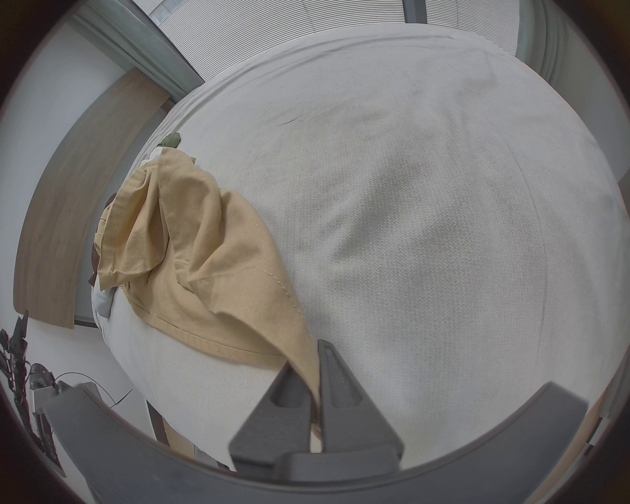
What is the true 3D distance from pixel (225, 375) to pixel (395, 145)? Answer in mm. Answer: Straight line: 245mm.
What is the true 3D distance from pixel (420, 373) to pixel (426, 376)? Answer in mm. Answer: Straight line: 5mm.
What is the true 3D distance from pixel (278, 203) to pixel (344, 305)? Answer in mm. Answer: Straight line: 107mm.
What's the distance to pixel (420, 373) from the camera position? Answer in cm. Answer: I'd estimate 8.2cm.
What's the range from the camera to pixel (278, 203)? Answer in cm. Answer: Maybe 15.3cm.
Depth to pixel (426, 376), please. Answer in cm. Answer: Roughly 8.0cm.
